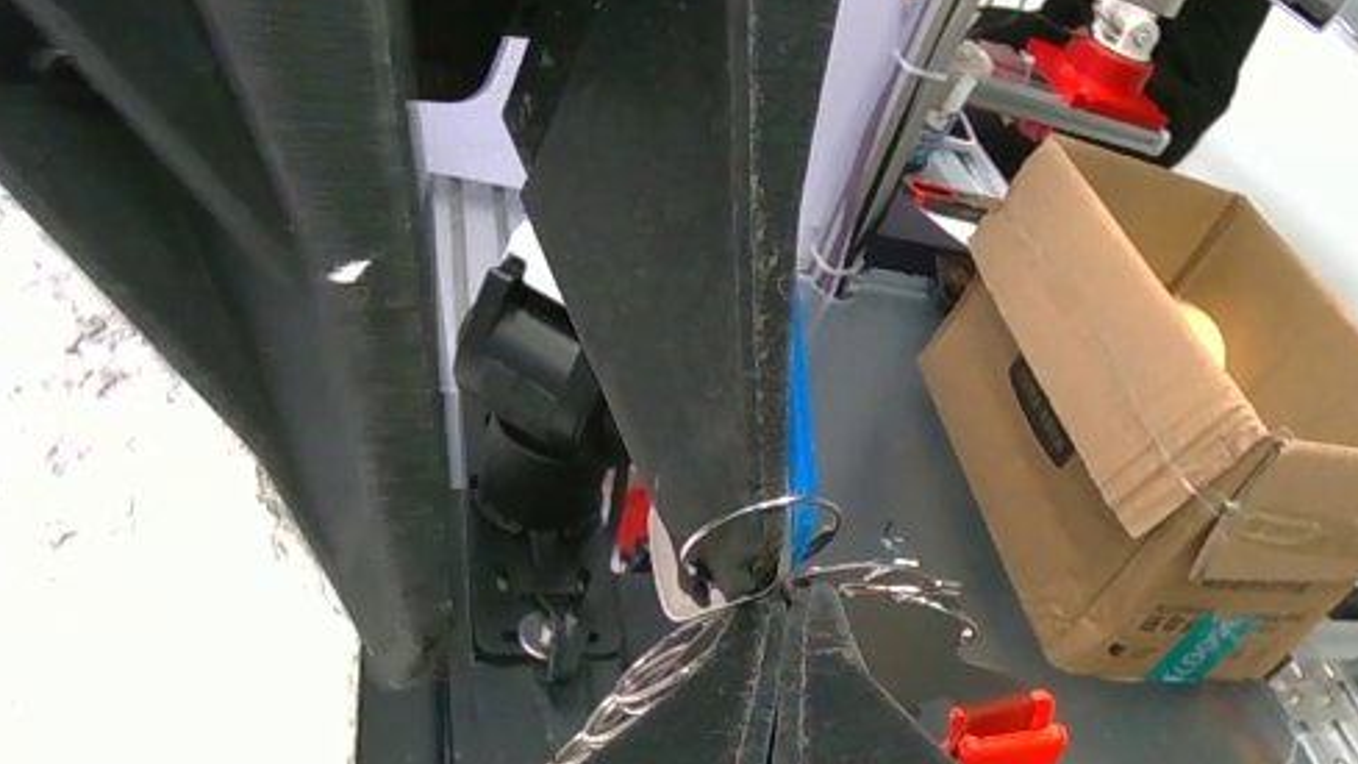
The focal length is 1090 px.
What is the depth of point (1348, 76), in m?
2.591
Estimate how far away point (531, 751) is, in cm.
47.8
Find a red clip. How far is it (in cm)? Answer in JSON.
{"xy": [1009, 745], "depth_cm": 19.2}
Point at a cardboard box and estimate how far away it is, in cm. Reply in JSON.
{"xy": [1181, 509], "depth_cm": 53.8}
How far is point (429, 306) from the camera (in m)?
0.091
